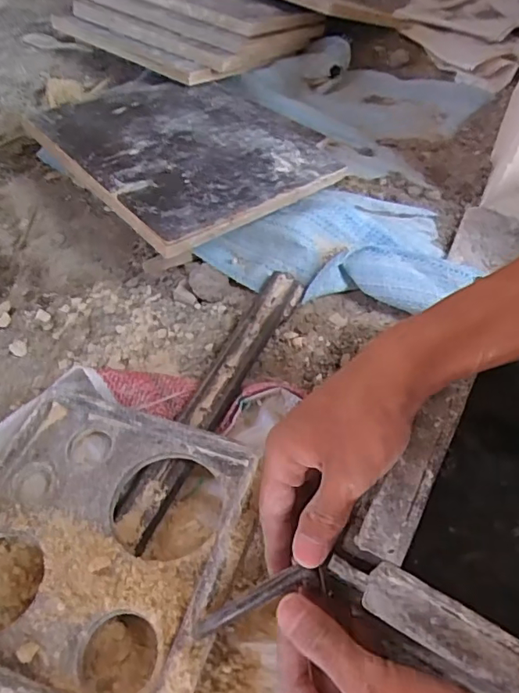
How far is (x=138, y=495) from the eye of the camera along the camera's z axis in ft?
1.222

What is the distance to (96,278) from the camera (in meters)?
0.517

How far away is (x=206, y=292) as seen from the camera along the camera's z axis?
0.503m

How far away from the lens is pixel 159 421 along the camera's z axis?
0.386m

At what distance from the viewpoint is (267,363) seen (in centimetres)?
47.5

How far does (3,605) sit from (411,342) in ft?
0.980

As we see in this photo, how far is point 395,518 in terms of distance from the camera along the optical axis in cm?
27.3

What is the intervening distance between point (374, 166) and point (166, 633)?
21.41 inches

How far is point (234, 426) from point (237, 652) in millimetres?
156

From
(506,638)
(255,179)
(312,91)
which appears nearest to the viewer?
(506,638)

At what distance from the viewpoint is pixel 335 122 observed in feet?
2.226

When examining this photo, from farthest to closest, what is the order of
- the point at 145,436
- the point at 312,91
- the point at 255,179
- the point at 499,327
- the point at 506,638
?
the point at 312,91, the point at 255,179, the point at 145,436, the point at 499,327, the point at 506,638

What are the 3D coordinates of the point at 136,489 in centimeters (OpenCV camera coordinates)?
(-8.8, 10.1, 37.6)

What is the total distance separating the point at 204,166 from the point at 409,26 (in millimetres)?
591

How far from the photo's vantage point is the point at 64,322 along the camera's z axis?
1.592 feet

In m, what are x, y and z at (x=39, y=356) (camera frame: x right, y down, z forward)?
(-0.193, 0.009, 0.462)

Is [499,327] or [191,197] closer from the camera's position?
[499,327]

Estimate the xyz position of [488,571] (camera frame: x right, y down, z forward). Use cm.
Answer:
(15.9, 15.5, 36.5)

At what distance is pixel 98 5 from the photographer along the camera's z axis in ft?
2.193

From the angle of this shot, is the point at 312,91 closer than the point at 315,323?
No

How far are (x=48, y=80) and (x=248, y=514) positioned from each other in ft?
1.977

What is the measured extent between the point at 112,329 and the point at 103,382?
72 millimetres
